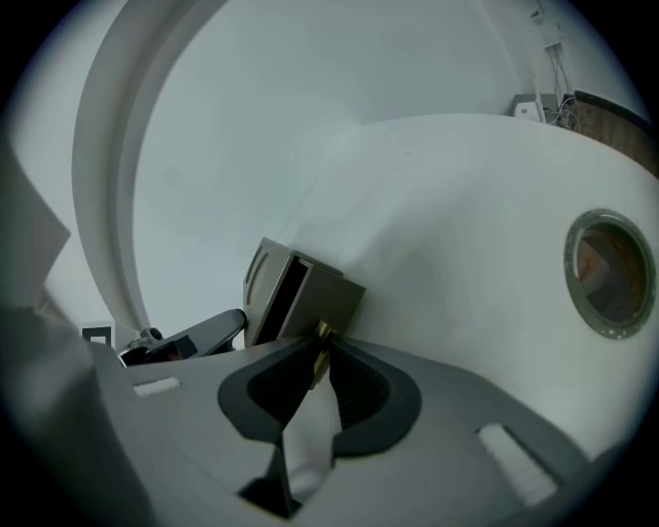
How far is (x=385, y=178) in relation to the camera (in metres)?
0.179

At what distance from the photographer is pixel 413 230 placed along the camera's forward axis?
12.4cm

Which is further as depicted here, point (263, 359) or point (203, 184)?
point (203, 184)

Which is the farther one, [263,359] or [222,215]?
[222,215]

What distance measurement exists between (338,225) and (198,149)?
448mm

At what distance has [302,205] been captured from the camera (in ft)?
1.382

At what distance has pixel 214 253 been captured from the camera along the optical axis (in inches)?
19.98

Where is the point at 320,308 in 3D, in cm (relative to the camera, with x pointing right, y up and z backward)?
(-0.4, -3.5, -11.0)

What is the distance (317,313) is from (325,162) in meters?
0.414

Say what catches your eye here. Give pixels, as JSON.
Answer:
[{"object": "box", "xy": [266, 284]}]

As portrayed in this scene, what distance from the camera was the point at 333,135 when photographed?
0.342 meters

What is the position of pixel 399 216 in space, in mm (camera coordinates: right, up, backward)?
(72, 43, -141)

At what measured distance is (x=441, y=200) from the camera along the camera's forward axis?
11.0 centimetres

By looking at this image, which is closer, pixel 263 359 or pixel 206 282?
pixel 263 359

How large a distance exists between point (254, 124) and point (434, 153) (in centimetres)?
40.6

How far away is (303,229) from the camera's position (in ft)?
1.097

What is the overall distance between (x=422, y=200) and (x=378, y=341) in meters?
0.130

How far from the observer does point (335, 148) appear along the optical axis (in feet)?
1.197
